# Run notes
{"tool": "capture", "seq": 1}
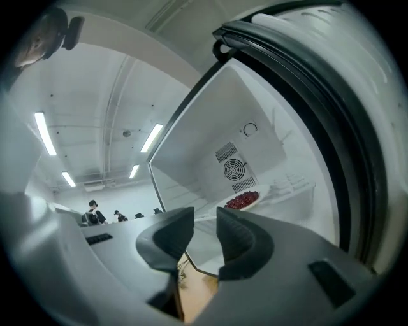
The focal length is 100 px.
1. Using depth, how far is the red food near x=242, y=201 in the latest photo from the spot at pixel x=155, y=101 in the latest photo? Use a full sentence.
The segment joining the red food near x=242, y=201 in the latest photo and the spot at pixel x=155, y=101 in the latest photo has a length of 3.01 metres.
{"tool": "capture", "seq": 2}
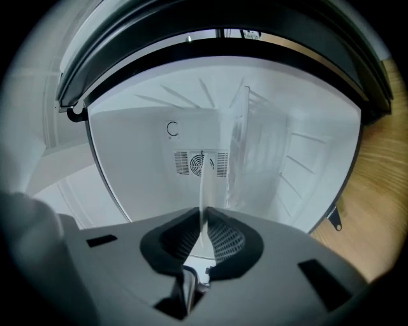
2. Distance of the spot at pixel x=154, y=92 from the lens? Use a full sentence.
The spot at pixel x=154, y=92 appears at a camera distance of 0.09 metres.
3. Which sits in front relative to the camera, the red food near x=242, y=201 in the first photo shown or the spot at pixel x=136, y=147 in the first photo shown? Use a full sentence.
Of the red food near x=242, y=201 in the first photo shown and the spot at pixel x=136, y=147 in the first photo shown, the shallower in depth is the red food near x=242, y=201 in the first photo shown.
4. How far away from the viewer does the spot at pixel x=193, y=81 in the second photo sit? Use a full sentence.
Measured from the camera, the spot at pixel x=193, y=81 in the second photo is 0.08 metres away.
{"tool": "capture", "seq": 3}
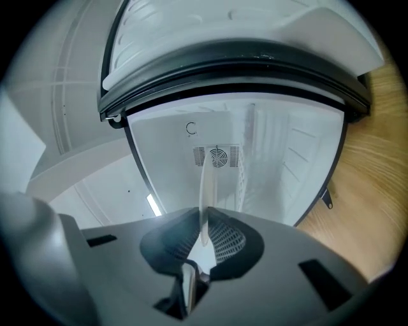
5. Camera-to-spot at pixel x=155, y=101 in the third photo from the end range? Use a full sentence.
The z-distance from the camera to the spot at pixel x=155, y=101 in the third photo from the end is 2.21 metres.
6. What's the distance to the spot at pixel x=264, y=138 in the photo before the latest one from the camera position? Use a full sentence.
From the look of it, the spot at pixel x=264, y=138 in the photo before the latest one is 0.25 metres from the camera.
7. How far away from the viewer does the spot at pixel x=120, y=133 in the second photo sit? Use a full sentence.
The distance from the camera to the spot at pixel x=120, y=133 in the second photo is 0.15 metres.
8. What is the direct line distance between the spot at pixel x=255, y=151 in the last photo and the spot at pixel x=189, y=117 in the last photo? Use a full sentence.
The spot at pixel x=255, y=151 in the last photo and the spot at pixel x=189, y=117 in the last photo sit about 0.27 metres from each other.
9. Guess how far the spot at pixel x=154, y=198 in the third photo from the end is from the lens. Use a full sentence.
Relative to the camera, the spot at pixel x=154, y=198 in the third photo from the end sits at a depth of 4.61 metres.
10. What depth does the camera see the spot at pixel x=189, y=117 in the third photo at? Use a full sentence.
Seen from the camera, the spot at pixel x=189, y=117 in the third photo lies at a depth of 0.32 metres.
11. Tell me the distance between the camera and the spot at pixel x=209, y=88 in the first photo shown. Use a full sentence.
The camera depth at the spot at pixel x=209, y=88 in the first photo shown is 0.15 metres.
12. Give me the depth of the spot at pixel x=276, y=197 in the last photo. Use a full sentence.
The spot at pixel x=276, y=197 in the last photo appears at a camera distance of 0.33 metres.
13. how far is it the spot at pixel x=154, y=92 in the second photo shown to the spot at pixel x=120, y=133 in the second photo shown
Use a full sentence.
Measured in 3D, the distance from the spot at pixel x=154, y=92 in the second photo shown to the spot at pixel x=120, y=133 in the second photo shown is 0.13 metres.
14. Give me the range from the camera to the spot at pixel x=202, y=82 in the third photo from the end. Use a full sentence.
The z-distance from the camera to the spot at pixel x=202, y=82 in the third photo from the end is 0.15 metres.
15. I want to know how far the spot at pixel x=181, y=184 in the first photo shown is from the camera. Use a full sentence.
In camera coordinates, the spot at pixel x=181, y=184 in the first photo shown has a depth of 0.36 metres.
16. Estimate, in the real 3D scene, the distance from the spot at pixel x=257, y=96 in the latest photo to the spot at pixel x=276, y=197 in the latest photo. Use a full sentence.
The spot at pixel x=257, y=96 in the latest photo and the spot at pixel x=276, y=197 in the latest photo are 0.40 metres apart.
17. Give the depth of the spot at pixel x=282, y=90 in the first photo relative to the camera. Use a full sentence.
From where the picture was taken, the spot at pixel x=282, y=90 in the first photo is about 0.08 metres away.
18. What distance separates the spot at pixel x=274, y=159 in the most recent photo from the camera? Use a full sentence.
The camera sees the spot at pixel x=274, y=159 in the most recent photo at a depth of 0.32 metres.
